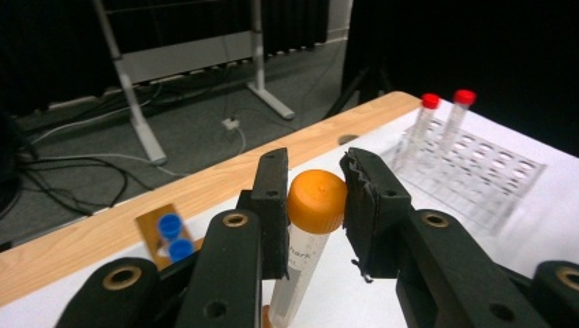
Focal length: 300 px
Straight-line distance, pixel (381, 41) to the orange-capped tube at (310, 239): 154 centimetres.
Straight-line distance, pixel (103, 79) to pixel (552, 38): 216 centimetres.
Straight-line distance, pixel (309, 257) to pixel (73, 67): 211 centimetres.
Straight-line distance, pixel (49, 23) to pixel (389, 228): 209 centimetres.
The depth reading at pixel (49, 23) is 154 centimetres.
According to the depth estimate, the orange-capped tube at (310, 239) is 10 centimetres from the camera.
